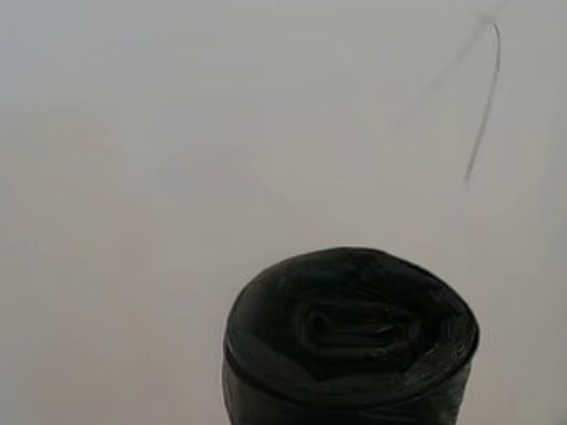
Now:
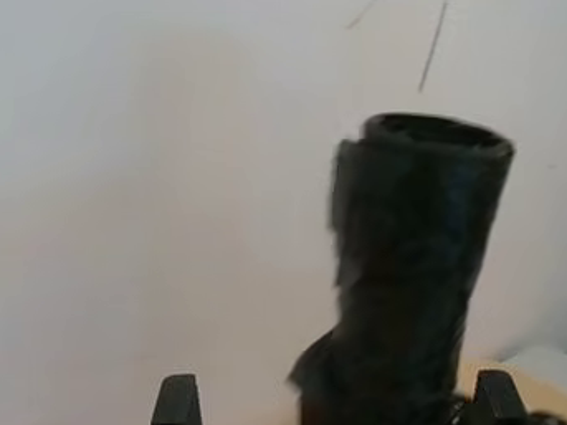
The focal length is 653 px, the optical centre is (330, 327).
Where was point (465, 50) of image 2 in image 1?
[509, 142]
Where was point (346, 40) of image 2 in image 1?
[399, 135]
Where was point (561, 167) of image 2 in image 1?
out of view
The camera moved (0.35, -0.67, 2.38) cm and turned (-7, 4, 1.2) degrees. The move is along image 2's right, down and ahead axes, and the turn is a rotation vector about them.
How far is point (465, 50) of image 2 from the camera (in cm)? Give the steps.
In image 1: (509, 142)
Lens distortion: small
Without the rotation = (509, 142) rotated by (7, -4, -1.2) degrees = (463, 53)
Parallax in y = 53 - 50 = 3 px, too small to triangulate
Estimated depth ~ 46.8 cm
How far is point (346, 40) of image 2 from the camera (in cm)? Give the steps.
In image 1: (399, 135)
Lens distortion: small
Without the rotation = (399, 135) rotated by (7, -4, -1.2) degrees = (350, 45)
Parallax in y = 45 - 40 = 5 px, too small to triangulate
Estimated depth ~ 39.3 cm
